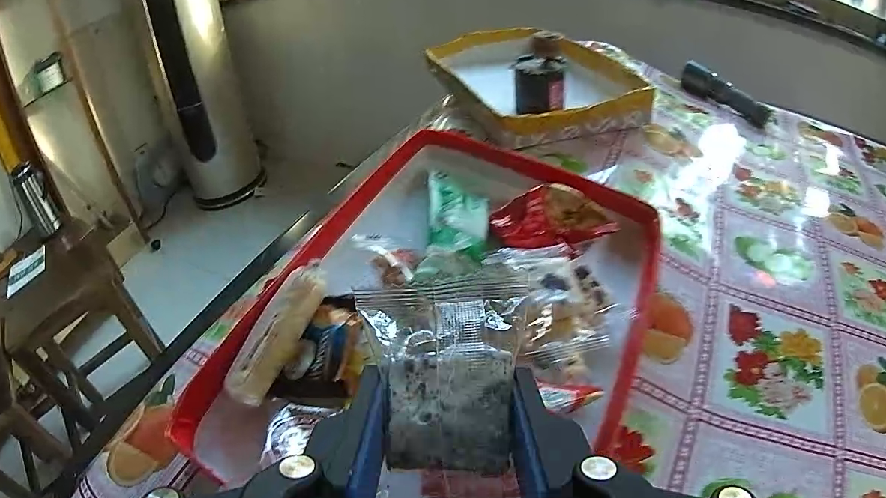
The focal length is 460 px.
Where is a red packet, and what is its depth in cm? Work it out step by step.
Position in the image: (551, 216)
Edges: (489, 217), (605, 216)
Size in the image = sqrt((605 - 489)^2 + (217 - 216)^2) = 116 px
Actual size: about 7.6 cm
Depth = focal length * actual size / size in the image = 460 * 7.6 / 116 = 30.1 cm
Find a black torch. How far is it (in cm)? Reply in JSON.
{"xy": [727, 93], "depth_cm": 56.5}
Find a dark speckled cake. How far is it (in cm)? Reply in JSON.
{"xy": [446, 414], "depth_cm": 10.5}
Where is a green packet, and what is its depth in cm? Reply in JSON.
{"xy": [453, 212], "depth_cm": 30.1}
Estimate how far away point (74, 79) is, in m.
1.24
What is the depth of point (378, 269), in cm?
28.3
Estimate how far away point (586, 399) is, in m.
0.21
